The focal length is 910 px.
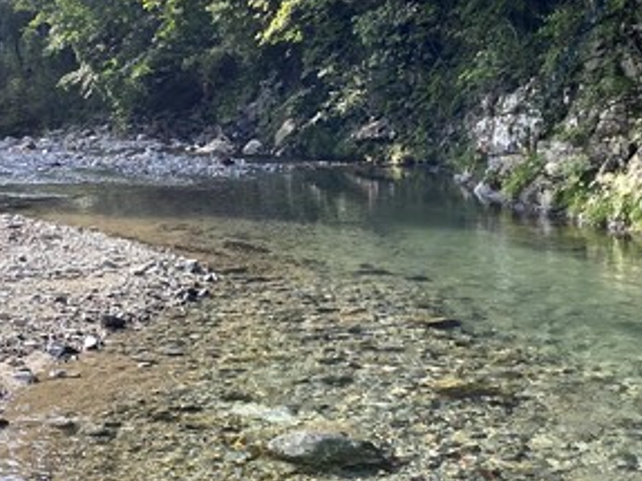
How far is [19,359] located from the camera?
6551mm

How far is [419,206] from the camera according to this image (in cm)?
1579

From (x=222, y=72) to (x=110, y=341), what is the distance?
24.9m

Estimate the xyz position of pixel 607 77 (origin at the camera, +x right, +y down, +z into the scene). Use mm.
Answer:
(4789, -2745, 15181)

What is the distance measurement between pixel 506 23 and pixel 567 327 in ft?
43.1

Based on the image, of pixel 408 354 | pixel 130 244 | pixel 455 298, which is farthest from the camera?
pixel 130 244

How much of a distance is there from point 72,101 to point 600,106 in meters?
25.0

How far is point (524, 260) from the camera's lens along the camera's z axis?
423 inches

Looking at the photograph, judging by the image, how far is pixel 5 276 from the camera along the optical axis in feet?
28.8

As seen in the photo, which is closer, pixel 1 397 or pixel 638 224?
pixel 1 397

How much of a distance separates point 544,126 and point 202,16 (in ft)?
52.5

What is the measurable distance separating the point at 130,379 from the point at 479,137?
1447 centimetres

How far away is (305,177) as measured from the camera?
21.0m

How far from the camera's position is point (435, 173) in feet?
70.6

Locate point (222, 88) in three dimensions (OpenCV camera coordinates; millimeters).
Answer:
(-3401, -5257, 31023)

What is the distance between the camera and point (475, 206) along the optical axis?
15800mm

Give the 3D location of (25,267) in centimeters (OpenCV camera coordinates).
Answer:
(-298, 26, 920)

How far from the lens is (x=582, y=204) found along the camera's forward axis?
1424 cm

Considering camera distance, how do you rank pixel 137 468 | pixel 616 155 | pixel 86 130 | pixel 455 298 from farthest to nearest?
pixel 86 130, pixel 616 155, pixel 455 298, pixel 137 468

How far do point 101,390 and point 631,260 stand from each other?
687 cm

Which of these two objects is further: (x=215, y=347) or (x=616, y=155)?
(x=616, y=155)

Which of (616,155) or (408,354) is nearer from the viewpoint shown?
(408,354)

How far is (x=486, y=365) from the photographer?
6734 millimetres
